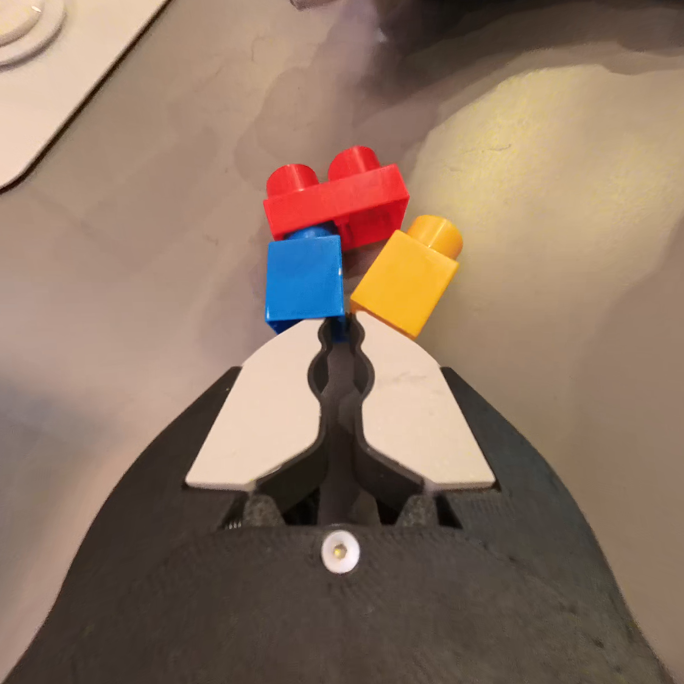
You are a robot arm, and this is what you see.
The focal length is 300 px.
Estimate the camera's range to the spot at pixel (593, 262). Answer in centimeters. Reply in plain English. -> Measured from the camera, the spot at pixel (593, 262) is 16.0 cm away.
how far away is the spot at pixel (49, 262) from the camera in this shot
Answer in centimeters. Reply in plain English. -> The camera is separated from the spot at pixel (49, 262) by 16.3 cm.
Please report the distance between the lens and the spot at pixel (543, 264). Answer in centimeters. Reply in plain English. -> The spot at pixel (543, 264) lies at roughly 16.0 cm from the camera.
